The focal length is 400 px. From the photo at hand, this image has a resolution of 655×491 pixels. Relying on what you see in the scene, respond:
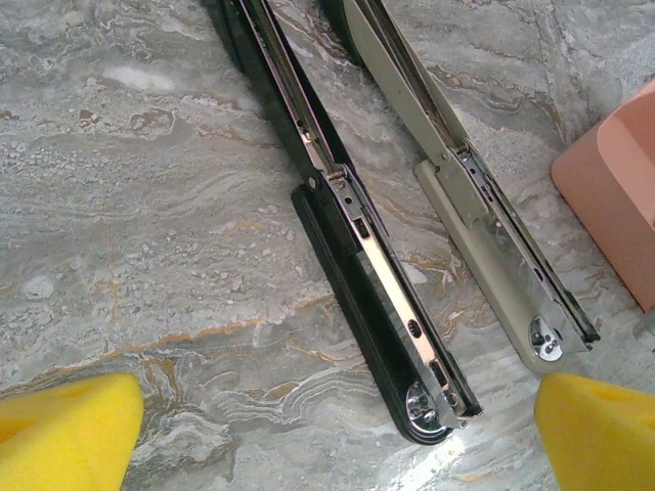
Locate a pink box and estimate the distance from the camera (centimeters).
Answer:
[614,195], 26.0 centimeters

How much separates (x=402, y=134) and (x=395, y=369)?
14.6 centimetres

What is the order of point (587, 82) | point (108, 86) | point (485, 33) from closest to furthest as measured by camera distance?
point (108, 86), point (485, 33), point (587, 82)

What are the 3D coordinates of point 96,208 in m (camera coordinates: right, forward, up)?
(-0.109, 0.185, 0.018)

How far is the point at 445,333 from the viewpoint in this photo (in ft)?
0.761

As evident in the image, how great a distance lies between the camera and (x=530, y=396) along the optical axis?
24.1cm

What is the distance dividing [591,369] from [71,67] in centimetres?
35.2

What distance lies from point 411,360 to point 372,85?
174mm

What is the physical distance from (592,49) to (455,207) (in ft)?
0.817

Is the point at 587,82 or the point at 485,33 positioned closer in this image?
the point at 485,33

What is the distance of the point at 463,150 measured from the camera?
23.8 centimetres

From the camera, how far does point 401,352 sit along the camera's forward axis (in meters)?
0.204

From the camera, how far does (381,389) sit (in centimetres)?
20.8

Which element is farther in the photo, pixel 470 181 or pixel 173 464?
pixel 470 181

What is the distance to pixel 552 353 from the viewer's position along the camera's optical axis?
0.245m

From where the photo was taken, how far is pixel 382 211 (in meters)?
0.239

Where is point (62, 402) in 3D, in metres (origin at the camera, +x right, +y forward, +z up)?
(-0.051, 0.075, -0.030)

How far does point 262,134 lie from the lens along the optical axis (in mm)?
224
